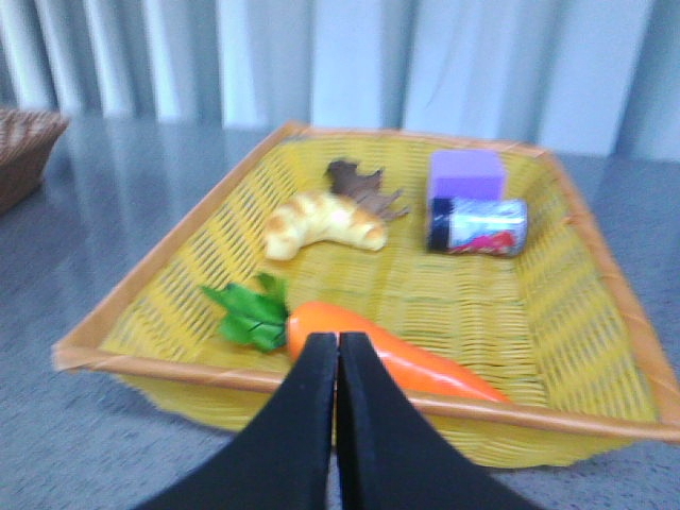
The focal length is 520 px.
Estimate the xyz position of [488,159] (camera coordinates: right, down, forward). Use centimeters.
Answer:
(14.3, -7.8, 49.3)

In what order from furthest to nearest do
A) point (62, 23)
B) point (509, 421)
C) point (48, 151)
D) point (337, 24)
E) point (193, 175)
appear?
point (62, 23) → point (337, 24) → point (193, 175) → point (48, 151) → point (509, 421)

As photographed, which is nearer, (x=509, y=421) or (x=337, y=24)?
(x=509, y=421)

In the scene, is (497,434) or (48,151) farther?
(48,151)

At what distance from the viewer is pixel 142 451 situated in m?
0.289

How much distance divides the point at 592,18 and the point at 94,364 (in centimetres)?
64.4

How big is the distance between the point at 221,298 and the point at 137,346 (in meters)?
0.065

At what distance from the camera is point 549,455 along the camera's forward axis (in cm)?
25.1

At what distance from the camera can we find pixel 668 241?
507 millimetres

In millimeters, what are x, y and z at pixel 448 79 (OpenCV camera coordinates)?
(145, -211, 678)

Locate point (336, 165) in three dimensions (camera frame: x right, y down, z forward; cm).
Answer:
(0.0, -7.9, 53.3)

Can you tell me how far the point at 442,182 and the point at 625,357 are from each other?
23.2cm

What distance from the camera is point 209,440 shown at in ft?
0.972

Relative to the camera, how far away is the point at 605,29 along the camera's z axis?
0.622 meters

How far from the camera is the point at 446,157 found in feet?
1.640

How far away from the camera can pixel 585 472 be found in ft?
0.927

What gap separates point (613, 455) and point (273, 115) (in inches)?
24.93

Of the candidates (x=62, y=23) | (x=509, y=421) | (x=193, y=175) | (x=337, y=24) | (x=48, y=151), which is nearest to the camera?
(x=509, y=421)

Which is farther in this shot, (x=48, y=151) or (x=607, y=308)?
(x=48, y=151)

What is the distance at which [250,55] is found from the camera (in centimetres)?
72.7

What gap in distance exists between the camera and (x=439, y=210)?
1.464 ft

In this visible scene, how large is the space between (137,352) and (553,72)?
0.602 meters

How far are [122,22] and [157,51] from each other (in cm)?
6.9
